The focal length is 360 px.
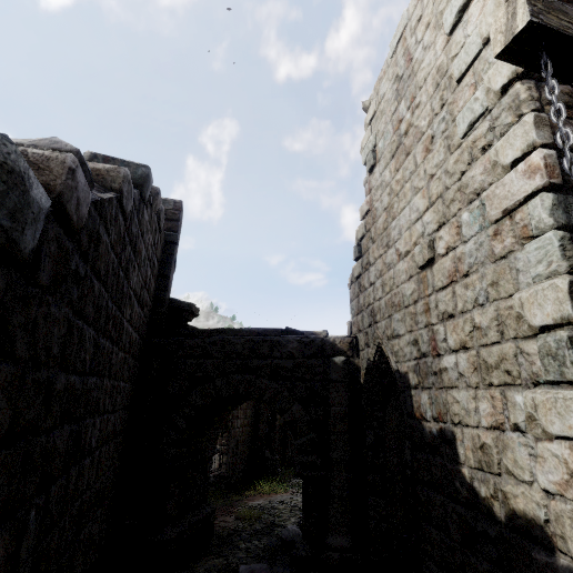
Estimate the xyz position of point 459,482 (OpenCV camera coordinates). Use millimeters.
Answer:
(1973, 2217, 3949)

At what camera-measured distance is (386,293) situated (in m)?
6.41

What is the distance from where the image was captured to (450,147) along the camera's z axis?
4559mm

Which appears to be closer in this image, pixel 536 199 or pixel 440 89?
pixel 536 199

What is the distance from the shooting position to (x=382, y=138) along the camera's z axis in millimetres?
7161

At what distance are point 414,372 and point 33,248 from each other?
188 inches

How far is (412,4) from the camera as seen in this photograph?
6066mm

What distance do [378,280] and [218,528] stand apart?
8674 millimetres

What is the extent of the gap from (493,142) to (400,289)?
2.70 m

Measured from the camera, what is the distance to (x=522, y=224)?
3219mm

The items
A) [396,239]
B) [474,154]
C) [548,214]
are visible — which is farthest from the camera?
[396,239]

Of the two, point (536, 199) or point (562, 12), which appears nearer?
point (562, 12)

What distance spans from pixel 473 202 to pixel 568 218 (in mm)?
1196

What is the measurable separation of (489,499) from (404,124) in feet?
18.4

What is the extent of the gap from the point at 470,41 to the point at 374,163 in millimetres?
3322

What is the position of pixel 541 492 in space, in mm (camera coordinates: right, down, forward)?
(2116, 1699, 2845)

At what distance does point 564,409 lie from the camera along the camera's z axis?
103 inches

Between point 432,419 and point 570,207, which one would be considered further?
point 432,419

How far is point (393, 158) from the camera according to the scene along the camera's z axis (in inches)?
256

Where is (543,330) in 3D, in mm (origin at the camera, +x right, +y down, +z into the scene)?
(2177, 368, 2887)

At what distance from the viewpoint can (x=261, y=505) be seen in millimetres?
13252

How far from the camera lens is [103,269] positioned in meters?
3.97

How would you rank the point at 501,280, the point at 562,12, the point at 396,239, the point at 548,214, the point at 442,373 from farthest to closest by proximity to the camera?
the point at 396,239 > the point at 442,373 > the point at 501,280 > the point at 548,214 > the point at 562,12
